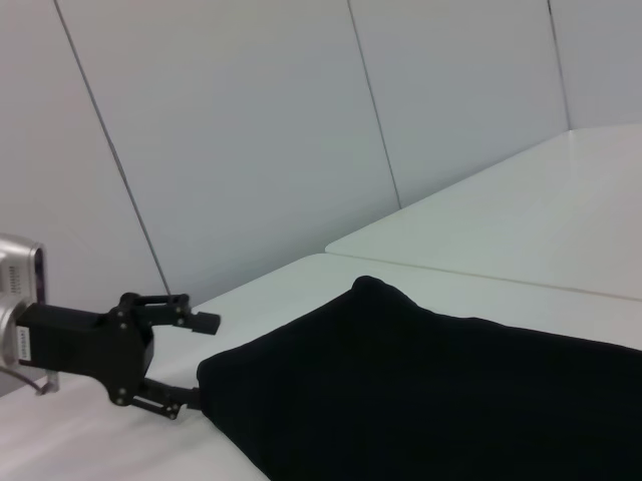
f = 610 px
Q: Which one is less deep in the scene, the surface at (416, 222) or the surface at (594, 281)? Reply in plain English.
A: The surface at (594, 281) is nearer.
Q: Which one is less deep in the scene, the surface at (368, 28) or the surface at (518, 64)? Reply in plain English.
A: The surface at (368, 28) is nearer.
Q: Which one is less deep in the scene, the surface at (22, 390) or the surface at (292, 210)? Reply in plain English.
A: The surface at (22, 390) is nearer.
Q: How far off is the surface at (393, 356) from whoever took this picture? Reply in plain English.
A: About 46.1 cm from the camera.
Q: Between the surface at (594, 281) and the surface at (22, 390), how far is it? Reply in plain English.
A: approx 58.5 cm
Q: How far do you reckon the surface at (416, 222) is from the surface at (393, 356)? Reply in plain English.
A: Best guess: 40.8 cm.
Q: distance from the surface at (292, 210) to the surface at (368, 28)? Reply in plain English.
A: approx 29.6 cm
